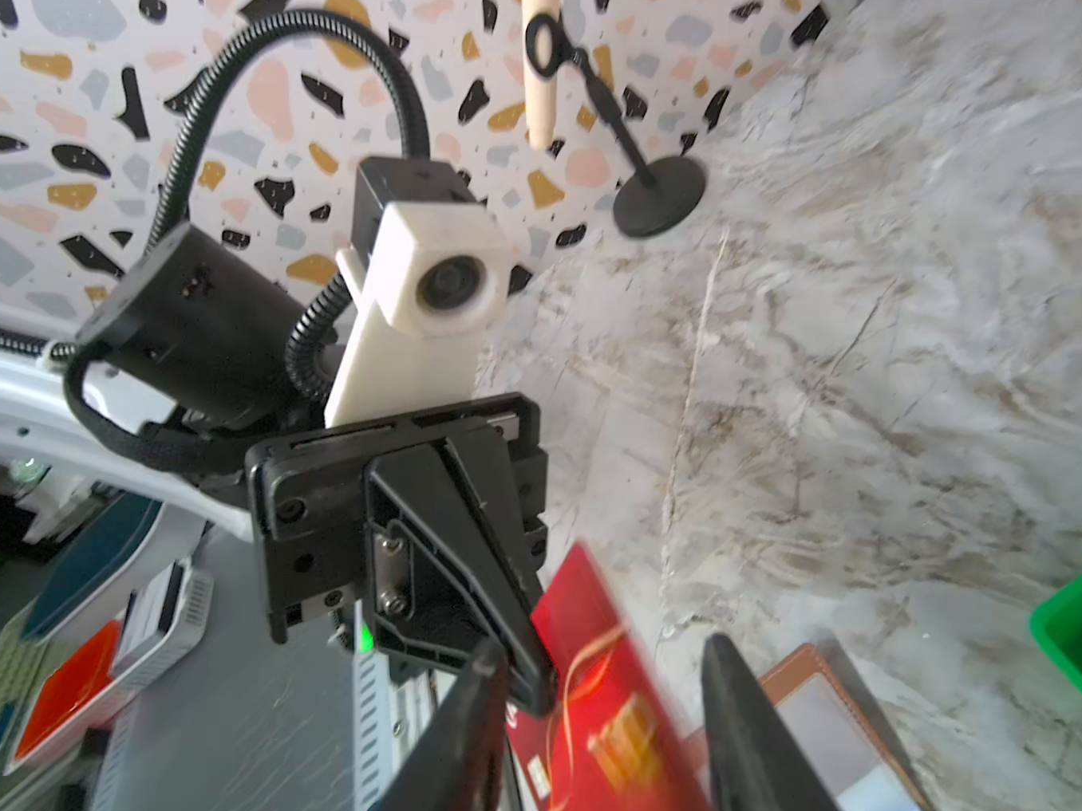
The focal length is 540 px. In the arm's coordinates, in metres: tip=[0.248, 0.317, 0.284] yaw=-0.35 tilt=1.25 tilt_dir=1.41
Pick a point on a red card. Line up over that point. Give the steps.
Red card: at (602, 757)
Where the gripper would land: (636, 680)
Offset right in the picture: about -0.017 m
Offset up in the picture: about -0.008 m
Picture right, in the arm's axes = (cos(yaw), sin(yaw)) = (cos(-0.35), sin(-0.35)) = (0.939, -0.343)
Picture up, in the arm's axes = (-sin(yaw), cos(yaw)) = (0.343, 0.939)
Move = offset right * picture right + offset up * picture up = -0.017 * (0.939, -0.343) + (-0.008) * (0.343, 0.939) = (-0.019, -0.002) m
New position = tip + move = (0.248, 0.317) + (-0.019, -0.002) = (0.229, 0.315) m
Length of the move = sqrt((-0.019)^2 + (-0.002)^2) = 0.019 m
Already lined up (within 0.02 m)? 0.019 < 0.02, so yes
